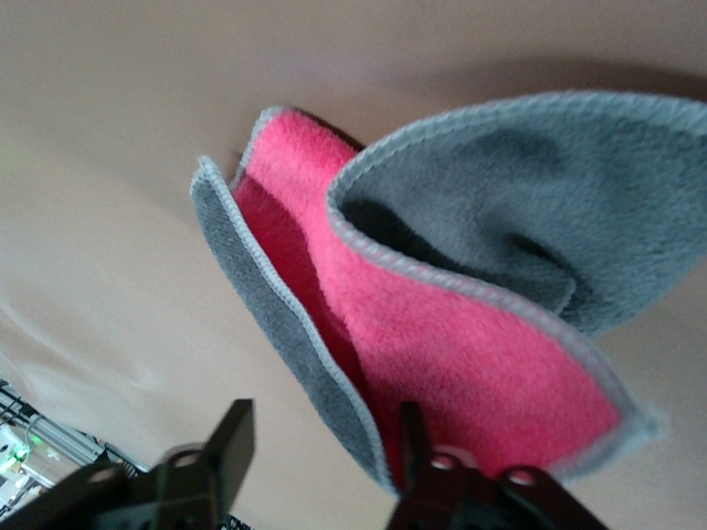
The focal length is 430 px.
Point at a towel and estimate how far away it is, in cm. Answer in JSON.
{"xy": [464, 320], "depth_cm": 12.4}
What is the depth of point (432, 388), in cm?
13.6
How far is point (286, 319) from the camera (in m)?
0.158
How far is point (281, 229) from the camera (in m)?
0.160
